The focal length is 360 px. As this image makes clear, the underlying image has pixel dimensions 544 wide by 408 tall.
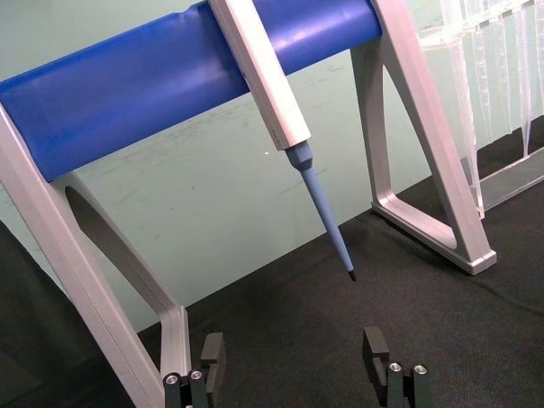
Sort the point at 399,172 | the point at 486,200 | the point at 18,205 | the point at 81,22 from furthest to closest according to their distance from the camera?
the point at 399,172, the point at 81,22, the point at 486,200, the point at 18,205

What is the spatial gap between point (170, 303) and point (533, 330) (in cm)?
32.2

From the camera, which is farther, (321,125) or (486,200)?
(321,125)

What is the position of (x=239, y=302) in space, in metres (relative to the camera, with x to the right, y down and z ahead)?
(-0.036, 0.107, 0.389)

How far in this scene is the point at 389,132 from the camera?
77.7cm

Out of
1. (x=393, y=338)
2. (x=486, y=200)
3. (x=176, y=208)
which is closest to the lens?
(x=393, y=338)

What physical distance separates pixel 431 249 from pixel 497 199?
9.2cm

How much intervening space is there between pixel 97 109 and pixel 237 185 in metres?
0.46

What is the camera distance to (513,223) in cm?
32.4

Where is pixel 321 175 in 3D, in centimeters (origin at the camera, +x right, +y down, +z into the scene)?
(10.5, -6.1, 75.6)

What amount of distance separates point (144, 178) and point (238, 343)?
1.329ft

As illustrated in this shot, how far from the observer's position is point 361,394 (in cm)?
24.1

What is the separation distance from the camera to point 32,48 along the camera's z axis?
55.0 centimetres

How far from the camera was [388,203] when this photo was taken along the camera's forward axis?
0.42m

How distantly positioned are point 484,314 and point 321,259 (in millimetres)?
174

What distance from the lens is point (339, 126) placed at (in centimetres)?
73.4

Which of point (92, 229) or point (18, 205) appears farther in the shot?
point (92, 229)

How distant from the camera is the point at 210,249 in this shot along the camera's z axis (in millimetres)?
718

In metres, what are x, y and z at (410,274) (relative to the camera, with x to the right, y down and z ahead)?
(0.127, 0.065, 0.323)

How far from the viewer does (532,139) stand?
0.45 m

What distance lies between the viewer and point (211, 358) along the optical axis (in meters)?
0.15

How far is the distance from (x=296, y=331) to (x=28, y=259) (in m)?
0.49

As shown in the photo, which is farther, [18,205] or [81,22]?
[81,22]
